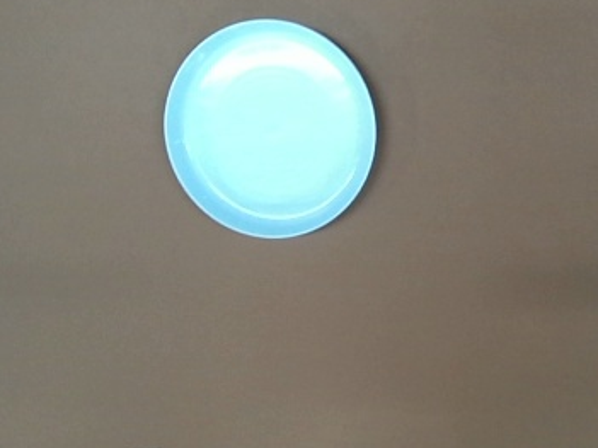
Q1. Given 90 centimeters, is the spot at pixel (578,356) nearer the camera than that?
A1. yes

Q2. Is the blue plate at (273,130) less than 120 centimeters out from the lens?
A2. yes

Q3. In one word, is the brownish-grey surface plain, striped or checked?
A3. Plain

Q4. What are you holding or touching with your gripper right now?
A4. I can't see my gripper in this view, and nothing appears to be held.

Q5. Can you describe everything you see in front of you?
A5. I see a round, light blue plate with a thin rim, lying on a brownish-grey surface. The plate is in the upper part of the view and light is shining brightly off it. The rest of the surface is empty.

